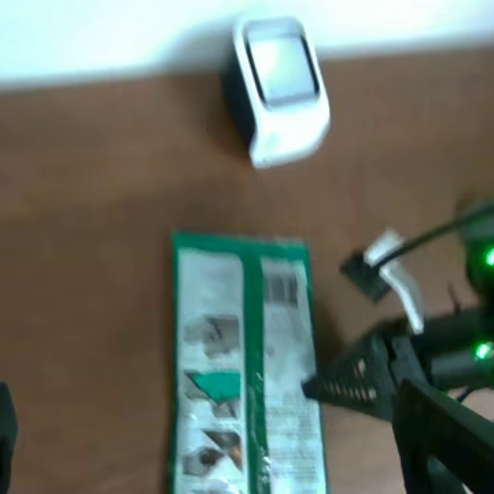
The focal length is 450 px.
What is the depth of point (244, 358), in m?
0.404
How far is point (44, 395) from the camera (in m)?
0.368
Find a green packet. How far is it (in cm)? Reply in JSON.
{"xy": [247, 446], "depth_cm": 37.9}
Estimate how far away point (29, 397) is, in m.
0.365
